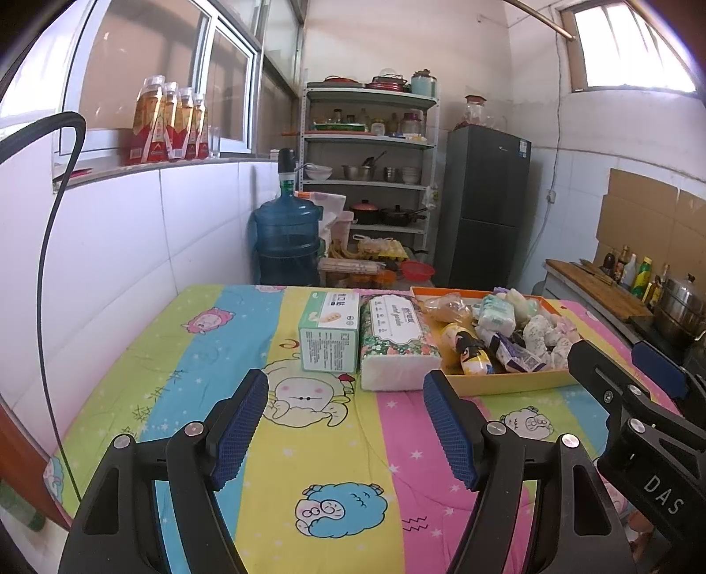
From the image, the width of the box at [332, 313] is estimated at 6.4 cm.
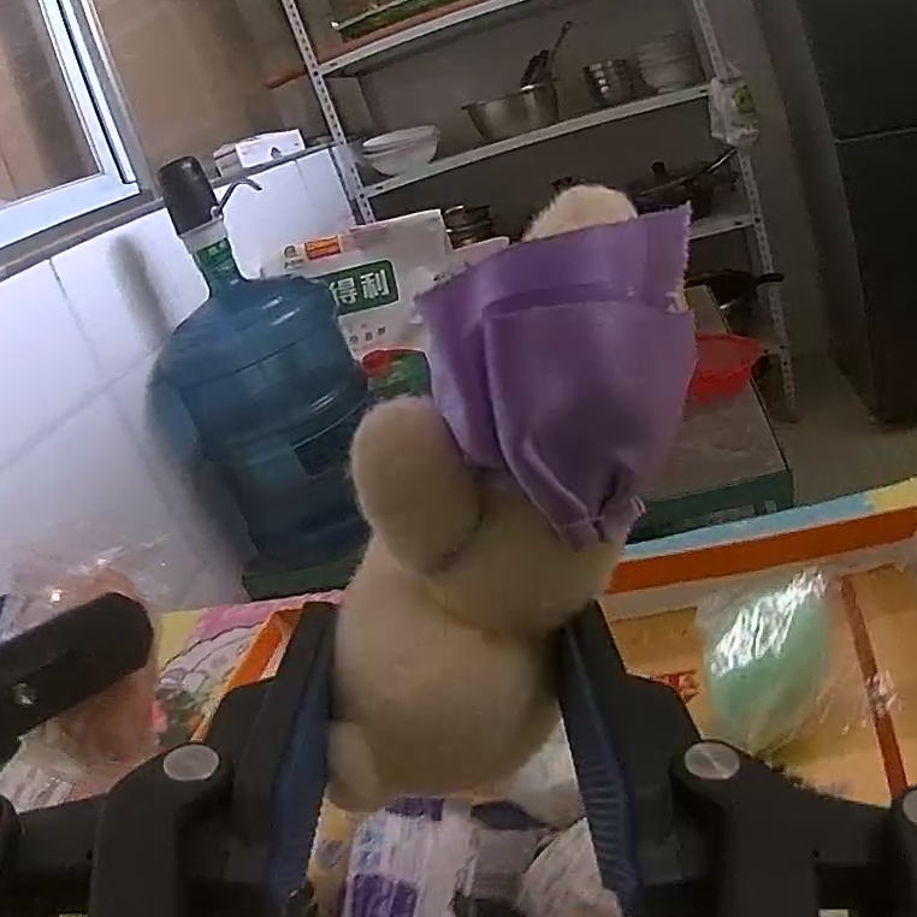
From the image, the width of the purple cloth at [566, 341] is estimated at 3.5 cm.
